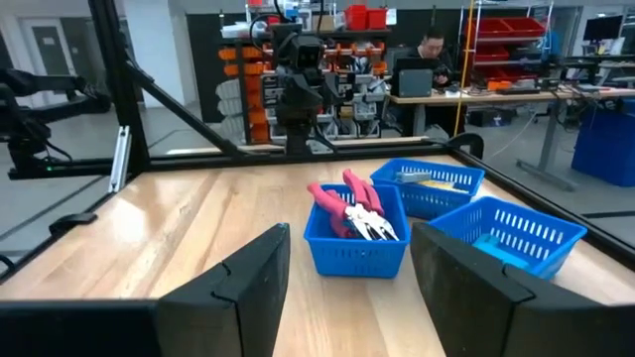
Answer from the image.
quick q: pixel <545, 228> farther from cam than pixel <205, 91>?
no
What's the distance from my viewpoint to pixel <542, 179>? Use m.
3.07
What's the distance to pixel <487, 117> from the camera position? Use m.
4.91
